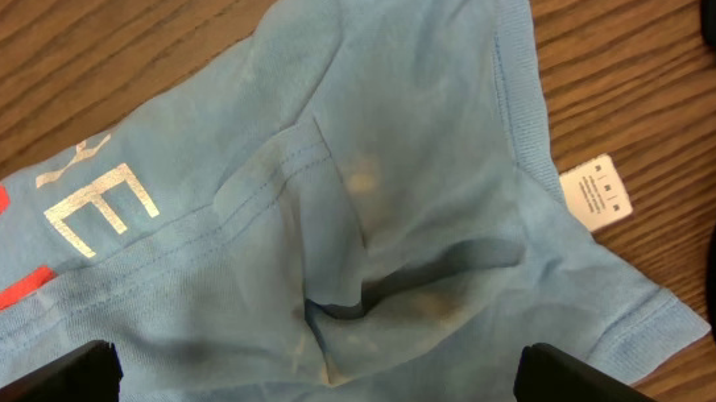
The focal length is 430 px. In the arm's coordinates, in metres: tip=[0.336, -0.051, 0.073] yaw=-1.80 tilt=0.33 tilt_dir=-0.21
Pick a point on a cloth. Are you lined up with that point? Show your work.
Cloth: at (317, 247)
Spot straight below the gripper: (319, 283)
Gap right in the picture ≈ -0.001 m
Gap up in the picture ≈ 0.014 m
Picture right, in the arm's axes = (cos(yaw), sin(yaw)) = (cos(-1.80), sin(-1.80)) = (-0.227, -0.974)
Picture up, in the arm's axes = (-sin(yaw), cos(yaw)) = (0.974, -0.227)
Move = gap right × picture right + gap up × picture up = -0.001 × (-0.227, -0.974) + 0.014 × (0.974, -0.227) = (0.014, -0.002) m
Goal = tip + move = (0.336, -0.051) + (0.014, -0.002) = (0.350, -0.053) m
Distance to move = √(0.014² + (-0.002)²) = 0.014 m
Lined up (within 0.02 m)? 0.014 < 0.02, so yes
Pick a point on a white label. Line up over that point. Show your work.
White label: at (592, 185)
Spot straight below the gripper: (319, 283)
Gap right in the picture ≈ 0.109 m
Gap up in the picture ≈ 0.037 m
Picture right, in the arm's axes = (cos(yaw), sin(yaw)) = (cos(-1.80), sin(-1.80)) = (-0.227, -0.974)
Picture up, in the arm's axes = (-sin(yaw), cos(yaw)) = (0.974, -0.227)
Move = gap right × picture right + gap up × picture up = 0.109 × (-0.227, -0.974) + 0.037 × (0.974, -0.227) = (0.011, -0.115) m
Goal = tip + move = (0.336, -0.051) + (0.011, -0.115) = (0.347, -0.166) m
Distance to move = √(0.011² + (-0.115)²) = 0.116 m
Lined up already (within 0.02 m)? 0.116 ≥ 0.02, so no
